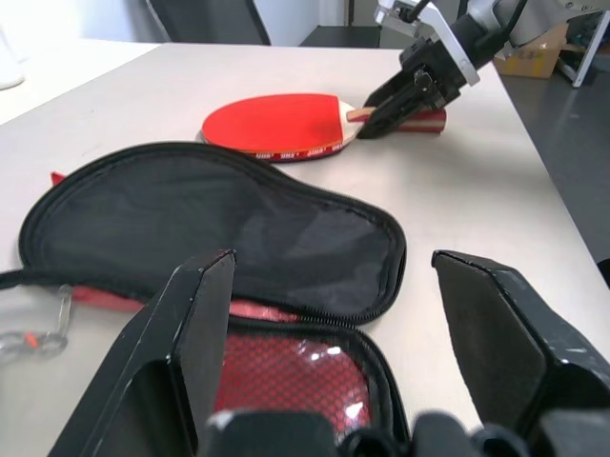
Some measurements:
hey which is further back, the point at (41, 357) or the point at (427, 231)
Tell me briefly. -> Farther: the point at (427, 231)
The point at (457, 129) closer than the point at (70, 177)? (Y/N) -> N.
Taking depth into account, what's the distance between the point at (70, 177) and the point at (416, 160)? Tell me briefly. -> approx 30.9 centimetres
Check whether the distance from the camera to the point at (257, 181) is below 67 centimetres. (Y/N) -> Y.
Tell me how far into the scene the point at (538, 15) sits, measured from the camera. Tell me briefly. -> Maybe 29.4 centimetres.
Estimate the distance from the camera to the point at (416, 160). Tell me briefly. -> Around 34.6 centimetres.
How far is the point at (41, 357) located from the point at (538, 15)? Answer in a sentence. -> I'd say 41.8 centimetres.
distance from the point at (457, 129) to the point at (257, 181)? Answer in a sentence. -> That's roughly 22.4 centimetres.
